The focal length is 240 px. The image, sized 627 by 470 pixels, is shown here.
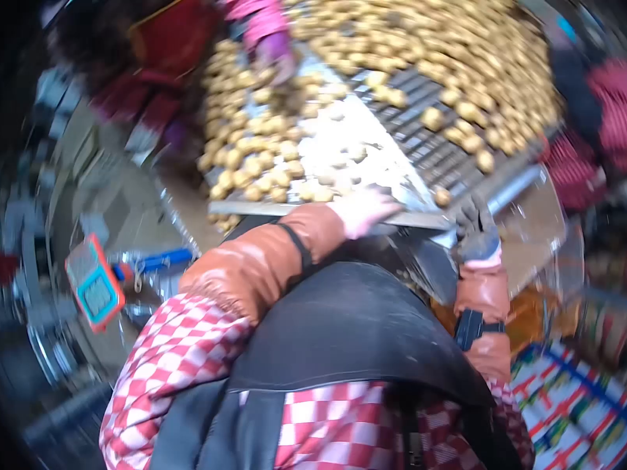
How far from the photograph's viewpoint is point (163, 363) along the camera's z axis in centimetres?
13.2

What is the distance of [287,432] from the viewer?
11.0cm

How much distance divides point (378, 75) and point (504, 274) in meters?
0.53

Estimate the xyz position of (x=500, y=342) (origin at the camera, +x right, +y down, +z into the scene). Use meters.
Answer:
(0.315, 0.187, 0.289)

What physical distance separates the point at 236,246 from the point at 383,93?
1.582 feet

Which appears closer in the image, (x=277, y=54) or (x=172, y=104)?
(x=277, y=54)

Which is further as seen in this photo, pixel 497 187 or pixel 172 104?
pixel 172 104

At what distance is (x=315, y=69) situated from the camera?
0.53 m

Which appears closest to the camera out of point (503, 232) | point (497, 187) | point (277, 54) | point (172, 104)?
point (277, 54)

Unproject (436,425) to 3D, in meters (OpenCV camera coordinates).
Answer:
(0.082, 0.135, 0.112)

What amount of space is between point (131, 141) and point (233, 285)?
1697 millimetres

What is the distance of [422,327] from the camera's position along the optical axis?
0.725 feet

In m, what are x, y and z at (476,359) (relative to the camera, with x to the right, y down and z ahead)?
(0.255, 0.202, 0.279)

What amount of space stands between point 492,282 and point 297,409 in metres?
0.37

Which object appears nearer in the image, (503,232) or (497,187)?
(497,187)

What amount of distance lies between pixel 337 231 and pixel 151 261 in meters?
0.72

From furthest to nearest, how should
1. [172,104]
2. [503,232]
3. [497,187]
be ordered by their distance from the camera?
[503,232] → [172,104] → [497,187]

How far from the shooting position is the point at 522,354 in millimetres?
1062

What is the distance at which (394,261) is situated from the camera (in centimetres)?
130.2

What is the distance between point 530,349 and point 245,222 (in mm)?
2022

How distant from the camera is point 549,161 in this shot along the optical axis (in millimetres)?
499

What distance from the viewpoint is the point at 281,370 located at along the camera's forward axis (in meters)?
0.15

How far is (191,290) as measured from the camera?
0.25 m
